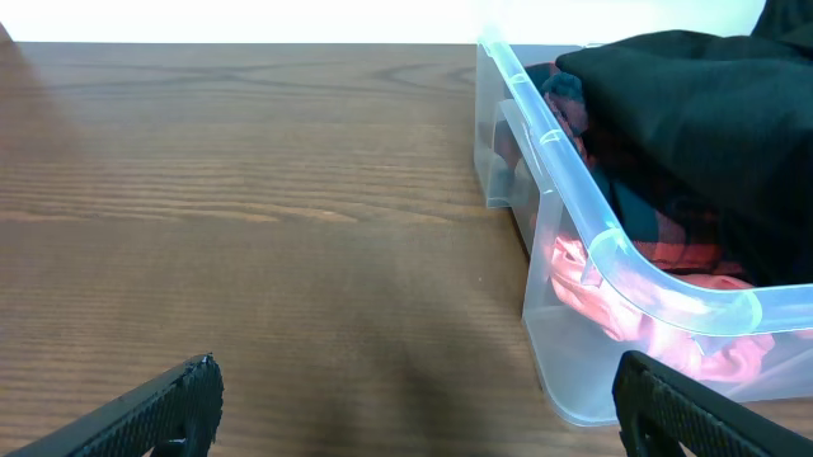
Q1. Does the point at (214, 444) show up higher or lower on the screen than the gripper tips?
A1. Lower

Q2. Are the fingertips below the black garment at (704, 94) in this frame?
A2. Yes

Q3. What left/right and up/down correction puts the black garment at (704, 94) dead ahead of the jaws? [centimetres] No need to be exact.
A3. Right by 12 centimetres, up by 5 centimetres

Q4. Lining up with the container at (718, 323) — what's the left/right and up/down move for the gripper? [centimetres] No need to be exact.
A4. Right by 8 centimetres, up by 0 centimetres

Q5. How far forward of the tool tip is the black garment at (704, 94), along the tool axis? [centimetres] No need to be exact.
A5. 10 centimetres

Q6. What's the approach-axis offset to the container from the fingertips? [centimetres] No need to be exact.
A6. 2 centimetres

